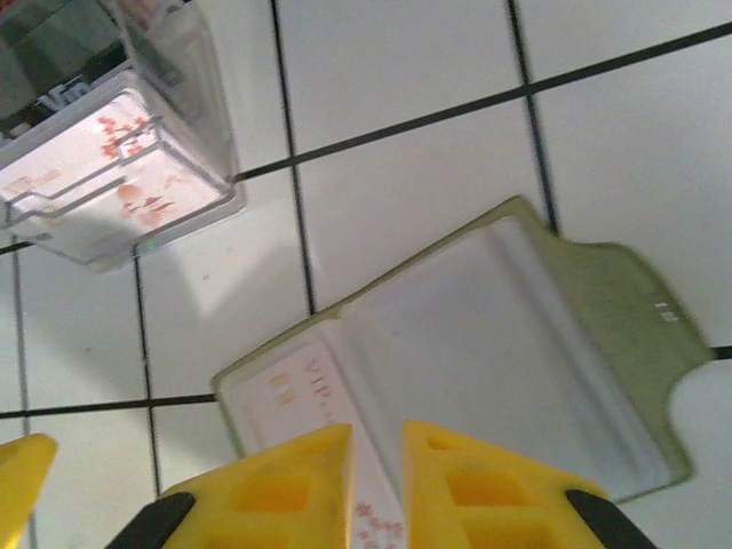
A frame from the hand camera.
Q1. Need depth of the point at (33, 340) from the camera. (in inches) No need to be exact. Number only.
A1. 10

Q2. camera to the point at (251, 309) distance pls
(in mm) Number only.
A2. 206

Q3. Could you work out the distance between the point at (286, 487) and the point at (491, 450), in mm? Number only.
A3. 34

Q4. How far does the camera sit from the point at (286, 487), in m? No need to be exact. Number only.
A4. 0.07

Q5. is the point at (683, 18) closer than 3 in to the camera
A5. no

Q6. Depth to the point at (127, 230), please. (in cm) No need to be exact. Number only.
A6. 22

